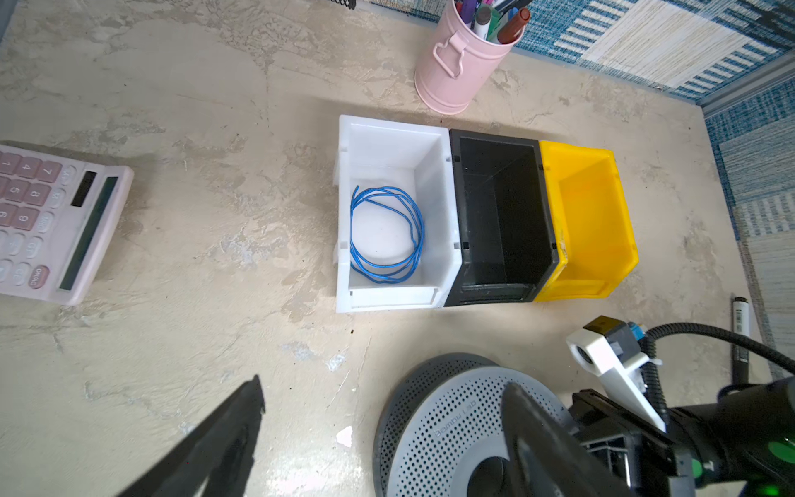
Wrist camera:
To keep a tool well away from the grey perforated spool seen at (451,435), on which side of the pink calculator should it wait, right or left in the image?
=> left
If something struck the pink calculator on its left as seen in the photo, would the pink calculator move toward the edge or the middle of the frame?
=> the middle
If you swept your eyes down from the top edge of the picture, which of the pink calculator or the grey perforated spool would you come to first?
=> the pink calculator
